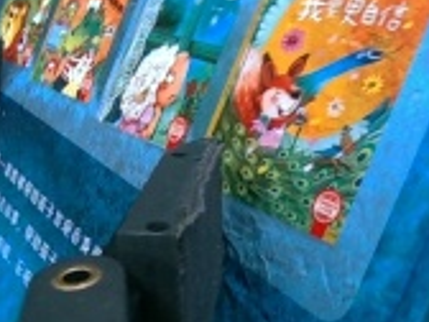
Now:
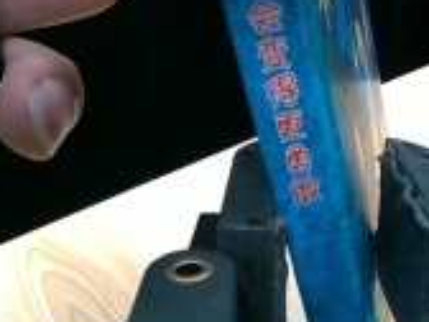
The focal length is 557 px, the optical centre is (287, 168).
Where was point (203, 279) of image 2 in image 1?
on the gripper
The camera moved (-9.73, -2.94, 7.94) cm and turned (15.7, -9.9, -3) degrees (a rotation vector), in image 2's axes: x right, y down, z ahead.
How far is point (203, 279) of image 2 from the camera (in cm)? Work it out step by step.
Same point in image 1: it moves with the camera, so can't triangulate
Depth by eye ≈ 7.0 cm
